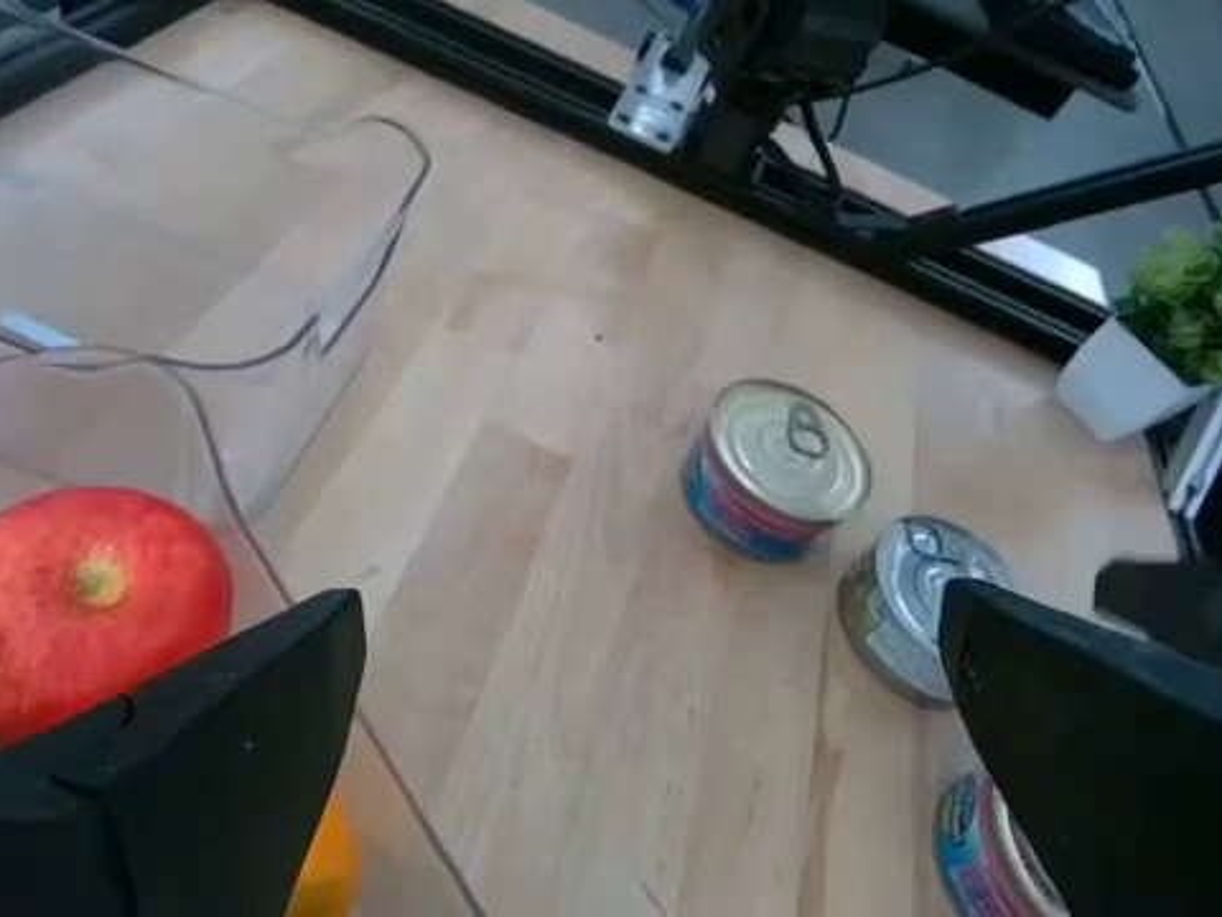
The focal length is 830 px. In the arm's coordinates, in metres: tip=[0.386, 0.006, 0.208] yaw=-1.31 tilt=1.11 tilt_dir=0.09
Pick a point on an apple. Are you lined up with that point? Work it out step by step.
Apple: at (85, 599)
Going straight down, the gripper lands: below the image
Gap right in the image ≈ -0.102 m
Gap up in the image ≈ 0.057 m
Image right, in the arm's axes = (cos(yaw), sin(yaw)) = (cos(-1.31), sin(-1.31)) = (0.258, -0.966)
Image up, in the arm's axes = (-sin(yaw), cos(yaw)) = (0.966, 0.258)
Move = gap right × image right + gap up × image up = -0.102 × (0.258, -0.966) + 0.057 × (0.966, 0.258) = (0.029, 0.113) m
Goal = tip + move = (0.386, 0.006) + (0.029, 0.113) = (0.415, 0.119) m
Distance to move = √(0.029² + 0.113²) = 0.117 m
Lined up (within 0.02 m)? 0.117 ≥ 0.02, so no
